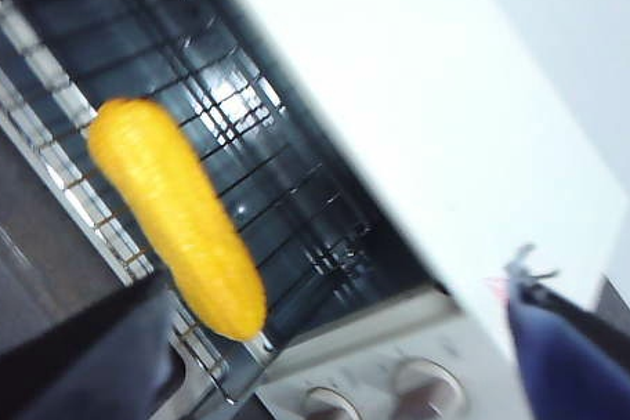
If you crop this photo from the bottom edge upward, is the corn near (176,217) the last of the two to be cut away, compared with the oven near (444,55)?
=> No
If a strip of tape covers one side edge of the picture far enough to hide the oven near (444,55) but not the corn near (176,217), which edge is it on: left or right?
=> Right
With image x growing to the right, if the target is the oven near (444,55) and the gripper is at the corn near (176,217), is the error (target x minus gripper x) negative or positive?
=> Positive
